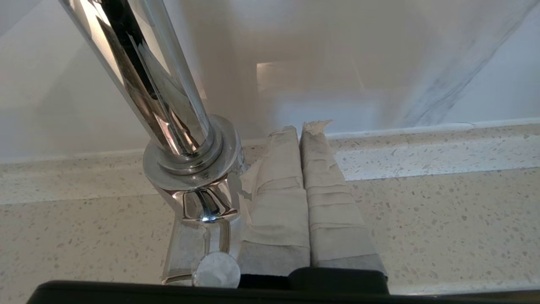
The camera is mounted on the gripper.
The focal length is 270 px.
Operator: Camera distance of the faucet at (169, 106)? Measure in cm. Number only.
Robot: 9.7
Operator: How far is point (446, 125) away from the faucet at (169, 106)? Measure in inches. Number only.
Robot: 7.7
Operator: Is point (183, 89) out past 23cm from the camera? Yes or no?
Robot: No
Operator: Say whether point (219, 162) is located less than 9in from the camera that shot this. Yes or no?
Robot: Yes
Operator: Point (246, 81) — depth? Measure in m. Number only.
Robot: 0.168
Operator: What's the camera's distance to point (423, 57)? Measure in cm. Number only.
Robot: 15.9
